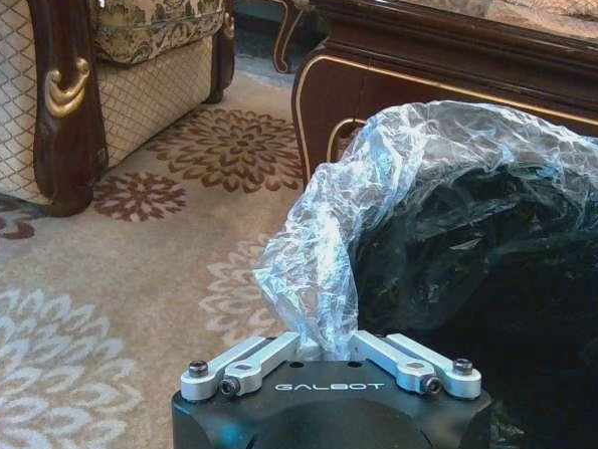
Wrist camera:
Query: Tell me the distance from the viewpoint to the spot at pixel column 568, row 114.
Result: approx. 25.4 inches
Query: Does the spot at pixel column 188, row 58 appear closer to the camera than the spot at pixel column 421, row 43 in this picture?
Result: no
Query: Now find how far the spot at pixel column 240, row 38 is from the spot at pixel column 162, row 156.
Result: approx. 65.1 inches
